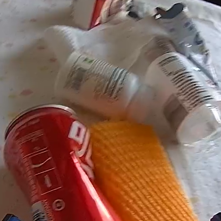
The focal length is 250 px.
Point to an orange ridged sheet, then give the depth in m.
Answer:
[152, 201], 0.165 m

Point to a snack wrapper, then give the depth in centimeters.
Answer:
[179, 25], 24.3 centimeters

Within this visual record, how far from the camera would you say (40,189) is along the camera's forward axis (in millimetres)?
115

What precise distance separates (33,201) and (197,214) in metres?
0.14

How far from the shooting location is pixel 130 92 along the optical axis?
207 millimetres

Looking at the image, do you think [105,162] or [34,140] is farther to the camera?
[105,162]

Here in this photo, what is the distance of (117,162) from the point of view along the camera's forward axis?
179 mm

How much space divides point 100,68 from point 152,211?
12.1 centimetres

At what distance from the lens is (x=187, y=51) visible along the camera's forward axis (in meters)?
0.27

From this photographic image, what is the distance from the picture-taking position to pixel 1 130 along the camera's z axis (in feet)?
0.67

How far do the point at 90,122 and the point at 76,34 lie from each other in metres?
0.10

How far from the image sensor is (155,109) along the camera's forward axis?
219 mm

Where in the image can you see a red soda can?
[65, 197]

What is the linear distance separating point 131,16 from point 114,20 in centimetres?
3.3

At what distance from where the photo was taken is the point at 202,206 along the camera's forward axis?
20.0cm

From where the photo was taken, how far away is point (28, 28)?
1.007 feet

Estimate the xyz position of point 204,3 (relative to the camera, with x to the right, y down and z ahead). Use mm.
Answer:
(194, -232, 472)

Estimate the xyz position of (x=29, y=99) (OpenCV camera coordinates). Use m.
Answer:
(-0.077, -0.012, 0.232)

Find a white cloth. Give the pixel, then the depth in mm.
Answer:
(74, 41), 242 mm

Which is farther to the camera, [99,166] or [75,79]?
[75,79]

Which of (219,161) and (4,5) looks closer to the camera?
(219,161)
